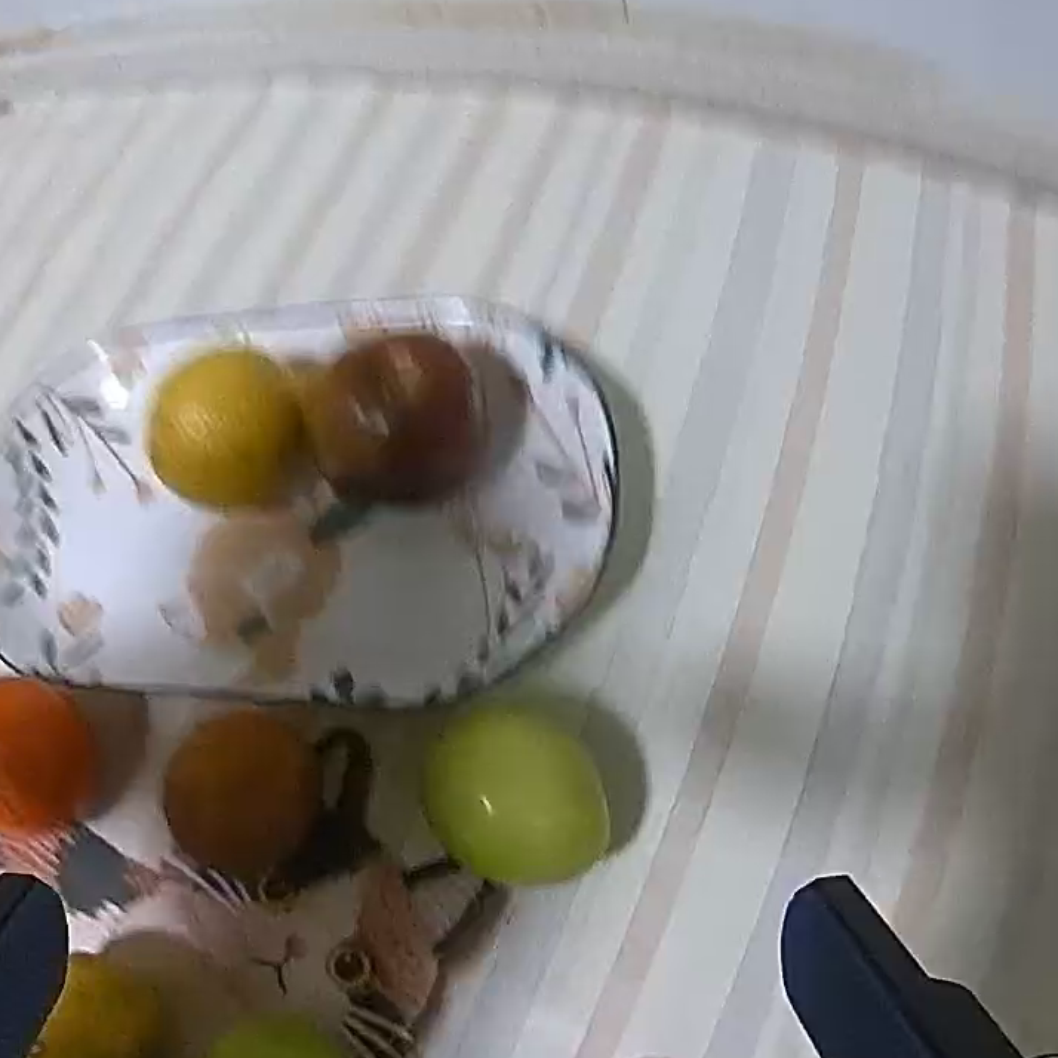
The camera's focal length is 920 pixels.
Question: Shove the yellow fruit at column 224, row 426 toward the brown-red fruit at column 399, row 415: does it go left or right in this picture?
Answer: right

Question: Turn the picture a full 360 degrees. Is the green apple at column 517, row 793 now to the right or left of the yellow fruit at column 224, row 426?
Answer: right

